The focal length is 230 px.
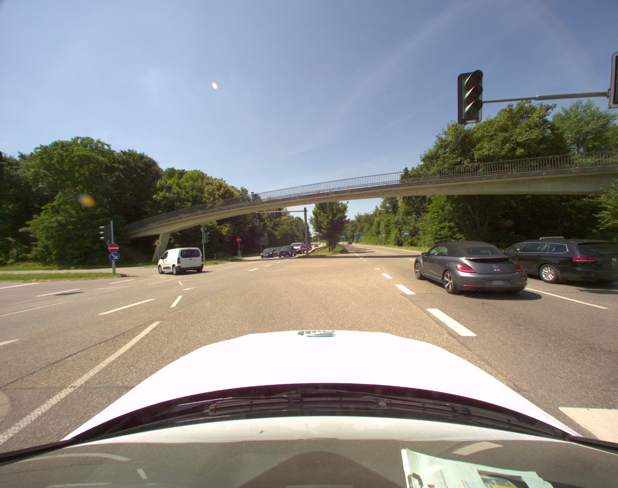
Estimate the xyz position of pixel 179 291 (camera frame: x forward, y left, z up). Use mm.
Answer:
(8356, 4842, -1753)

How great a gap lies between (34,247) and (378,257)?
162 feet

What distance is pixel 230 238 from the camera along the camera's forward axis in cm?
4807

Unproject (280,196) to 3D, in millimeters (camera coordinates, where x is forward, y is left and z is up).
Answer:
(27464, 3957, 5351)

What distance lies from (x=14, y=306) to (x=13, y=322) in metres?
4.26

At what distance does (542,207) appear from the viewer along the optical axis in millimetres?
26484

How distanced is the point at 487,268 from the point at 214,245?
136 feet

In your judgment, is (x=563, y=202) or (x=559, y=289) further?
(x=563, y=202)

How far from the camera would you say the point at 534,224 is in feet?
90.1

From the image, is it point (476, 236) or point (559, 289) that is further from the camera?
point (476, 236)

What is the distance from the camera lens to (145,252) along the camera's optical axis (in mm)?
38353

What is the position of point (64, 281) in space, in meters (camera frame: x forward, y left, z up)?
(15.39, 16.60, -2.58)

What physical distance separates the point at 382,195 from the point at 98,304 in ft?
65.2

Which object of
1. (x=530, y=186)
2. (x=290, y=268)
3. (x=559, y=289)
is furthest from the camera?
(x=530, y=186)

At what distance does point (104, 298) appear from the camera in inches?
320

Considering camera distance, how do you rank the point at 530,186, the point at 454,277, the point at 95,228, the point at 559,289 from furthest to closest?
1. the point at 95,228
2. the point at 530,186
3. the point at 559,289
4. the point at 454,277

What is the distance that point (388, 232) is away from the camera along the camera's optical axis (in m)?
53.7

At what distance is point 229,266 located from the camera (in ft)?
70.2

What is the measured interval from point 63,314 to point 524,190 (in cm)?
2523

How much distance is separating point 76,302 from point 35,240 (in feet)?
156

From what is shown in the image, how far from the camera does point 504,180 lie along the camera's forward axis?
57.0 feet

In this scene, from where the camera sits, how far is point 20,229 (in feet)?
117
